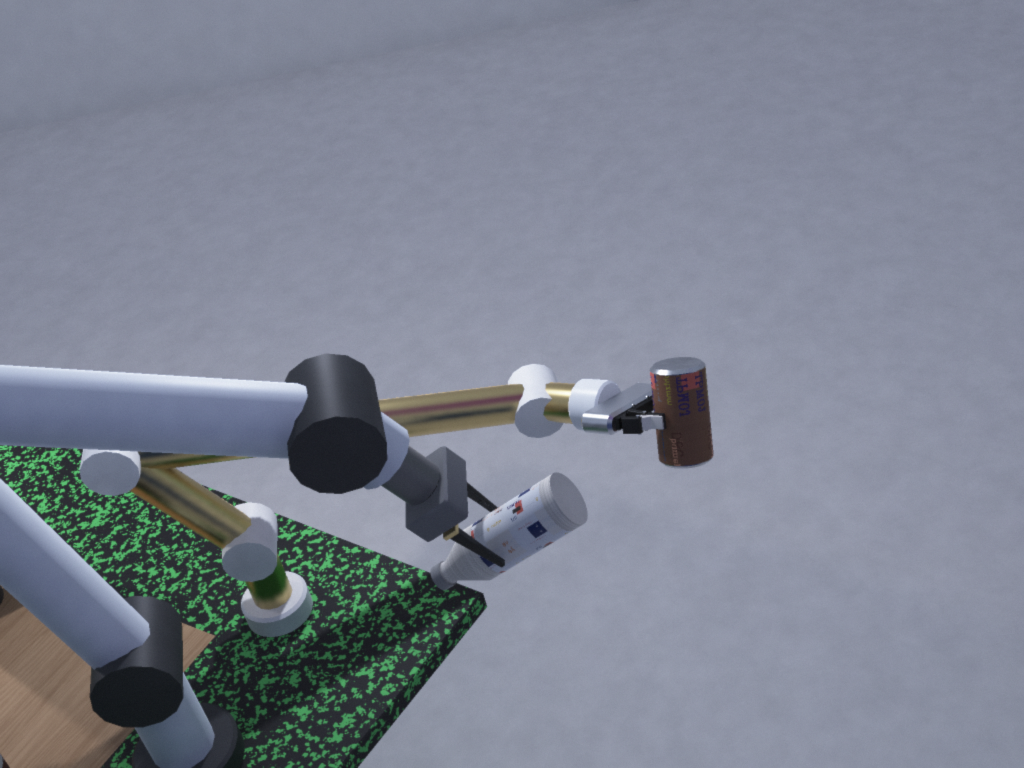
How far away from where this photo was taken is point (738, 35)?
435.4cm

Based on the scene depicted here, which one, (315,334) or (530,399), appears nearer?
(530,399)

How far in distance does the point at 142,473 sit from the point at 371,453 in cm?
38.8

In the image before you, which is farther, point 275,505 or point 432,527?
point 275,505

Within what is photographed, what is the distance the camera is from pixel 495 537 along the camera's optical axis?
1.49 meters

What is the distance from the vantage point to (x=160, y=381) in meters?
1.31

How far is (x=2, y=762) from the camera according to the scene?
5.159 feet

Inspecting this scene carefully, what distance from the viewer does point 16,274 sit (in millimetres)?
4050

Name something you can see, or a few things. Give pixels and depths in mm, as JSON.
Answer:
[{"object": "can", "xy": [682, 412], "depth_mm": 1639}]

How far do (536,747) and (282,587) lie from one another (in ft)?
2.77

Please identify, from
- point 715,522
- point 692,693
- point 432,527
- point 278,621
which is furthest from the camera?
point 715,522

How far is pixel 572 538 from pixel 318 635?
1.11 m

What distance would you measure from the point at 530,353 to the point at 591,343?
146 millimetres

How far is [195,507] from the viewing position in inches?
64.64

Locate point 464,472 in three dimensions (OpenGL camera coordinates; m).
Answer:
(-0.050, -0.093, -1.467)

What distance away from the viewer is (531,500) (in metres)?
1.47

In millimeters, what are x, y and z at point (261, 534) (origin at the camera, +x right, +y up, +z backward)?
(-302, -182, -1684)

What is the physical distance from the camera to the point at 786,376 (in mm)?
3058
